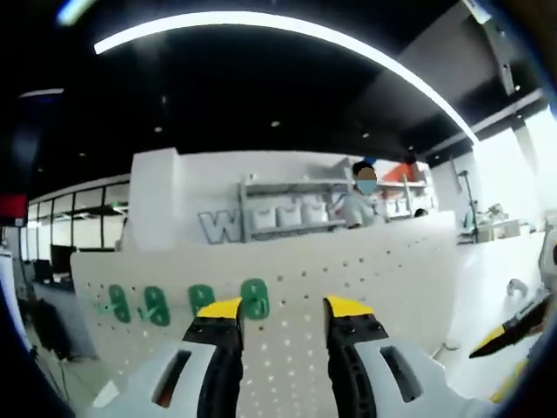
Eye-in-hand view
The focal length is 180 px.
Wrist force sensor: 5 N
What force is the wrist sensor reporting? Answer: 5 N
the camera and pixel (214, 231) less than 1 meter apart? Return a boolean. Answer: false
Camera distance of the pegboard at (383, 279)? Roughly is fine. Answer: 0.2 meters
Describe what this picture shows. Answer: A two-fingered gripper with yellow tips faces a white board with holes and green loops, in a bright workspace with shelves and a person in the background.
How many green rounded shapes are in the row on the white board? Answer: Four
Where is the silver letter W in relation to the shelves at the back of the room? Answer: The letter W is next to the shelves, to their left.
